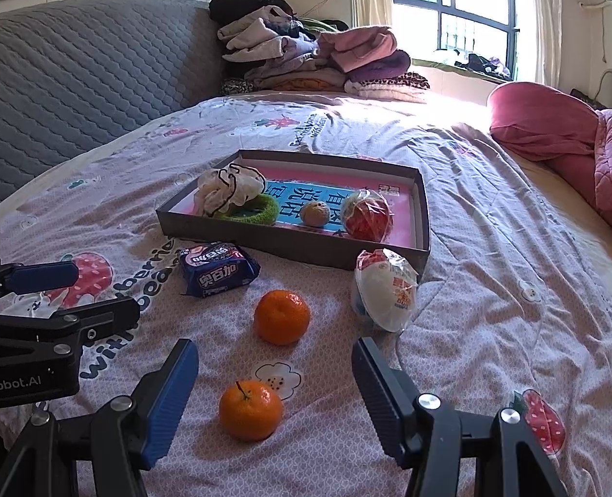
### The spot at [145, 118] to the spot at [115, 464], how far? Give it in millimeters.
1134 mm

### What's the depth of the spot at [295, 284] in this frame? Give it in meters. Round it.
0.26 m

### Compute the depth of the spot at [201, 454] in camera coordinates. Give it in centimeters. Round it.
14 cm

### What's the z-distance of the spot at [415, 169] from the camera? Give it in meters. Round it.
0.43 m

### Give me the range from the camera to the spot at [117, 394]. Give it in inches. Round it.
6 in

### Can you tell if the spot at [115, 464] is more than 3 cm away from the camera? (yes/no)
yes

